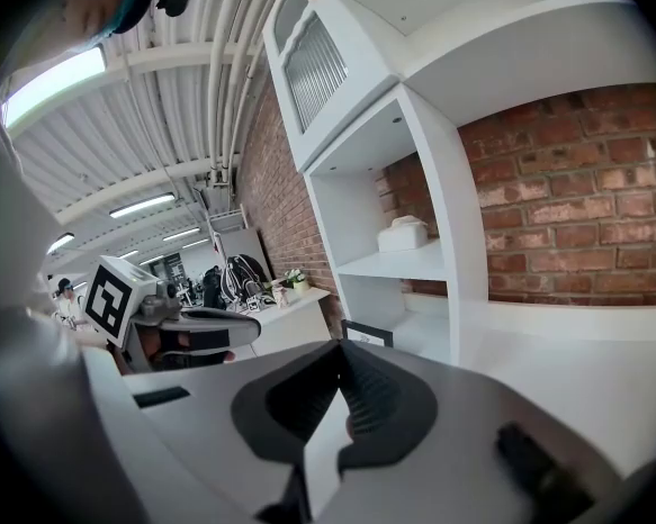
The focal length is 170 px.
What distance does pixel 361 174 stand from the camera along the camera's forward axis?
0.456 metres

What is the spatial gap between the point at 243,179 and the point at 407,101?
288.4 cm

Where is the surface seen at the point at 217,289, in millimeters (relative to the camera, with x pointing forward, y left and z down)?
(2169, 1546, 394)

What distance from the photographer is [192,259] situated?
392.5cm

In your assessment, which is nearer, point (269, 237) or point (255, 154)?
point (255, 154)

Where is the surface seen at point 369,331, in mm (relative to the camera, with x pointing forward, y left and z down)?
(374, -95, 162)

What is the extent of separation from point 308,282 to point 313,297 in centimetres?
33.9

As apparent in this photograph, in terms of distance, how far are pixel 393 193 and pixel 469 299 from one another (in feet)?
1.452

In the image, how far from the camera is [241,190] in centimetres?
272.9

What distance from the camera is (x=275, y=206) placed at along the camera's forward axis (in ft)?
5.035

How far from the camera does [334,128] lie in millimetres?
239

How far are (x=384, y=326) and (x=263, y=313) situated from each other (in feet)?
2.670

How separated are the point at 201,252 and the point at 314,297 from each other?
447.4cm

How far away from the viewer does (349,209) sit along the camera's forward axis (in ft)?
1.415

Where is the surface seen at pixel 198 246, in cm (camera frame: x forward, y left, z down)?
(402.4, 351.0, -37.9)

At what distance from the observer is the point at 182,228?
143.60 inches

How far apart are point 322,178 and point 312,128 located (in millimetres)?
124

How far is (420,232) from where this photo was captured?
34.9 cm

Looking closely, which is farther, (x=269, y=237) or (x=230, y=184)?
(x=230, y=184)

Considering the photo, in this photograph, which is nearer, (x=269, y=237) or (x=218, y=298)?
(x=269, y=237)

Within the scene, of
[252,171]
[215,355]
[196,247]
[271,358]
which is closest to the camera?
[271,358]

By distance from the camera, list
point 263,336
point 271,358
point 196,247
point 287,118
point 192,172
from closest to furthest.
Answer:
1. point 271,358
2. point 287,118
3. point 263,336
4. point 192,172
5. point 196,247

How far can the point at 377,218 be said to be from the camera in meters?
0.486
